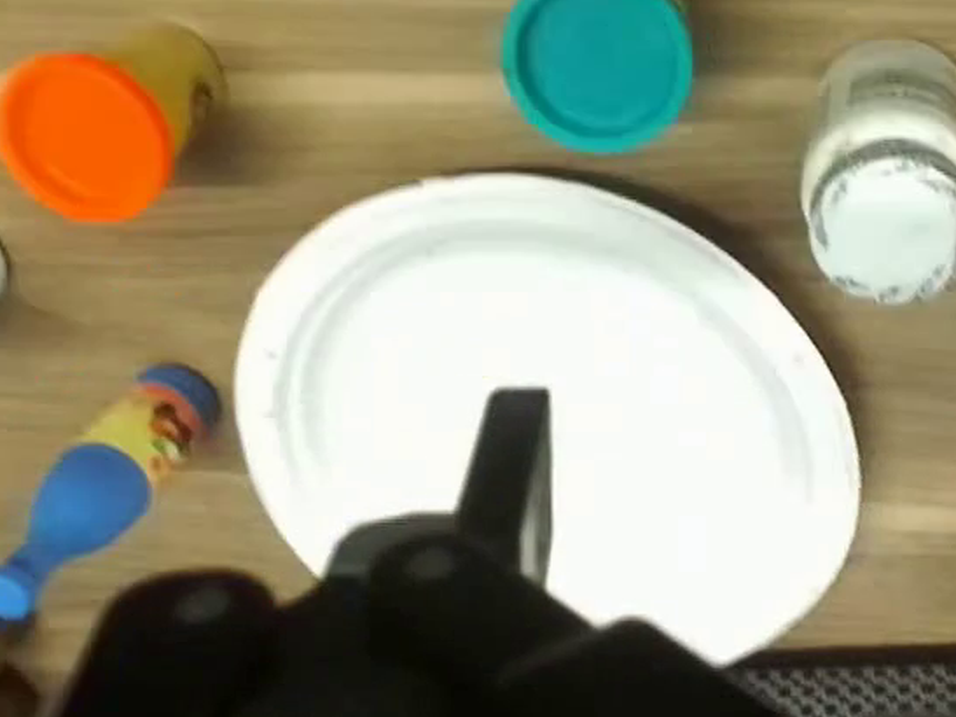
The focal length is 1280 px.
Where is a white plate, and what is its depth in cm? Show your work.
Position in the image: (483, 282)
Endpoints: (246, 330), (857, 471)
Span in pixels = sqrt((857 - 246)^2 + (471 - 330)^2) = 627 px
Physical span ≈ 20.9 cm
Depth = focal length * physical span / span in pixels = 1280 * 20.9 / 627 = 42.7 cm
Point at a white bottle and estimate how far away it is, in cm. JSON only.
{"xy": [895, 165], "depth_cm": 29.9}
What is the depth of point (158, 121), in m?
0.36
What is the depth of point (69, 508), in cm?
40.5
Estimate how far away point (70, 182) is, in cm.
37.8
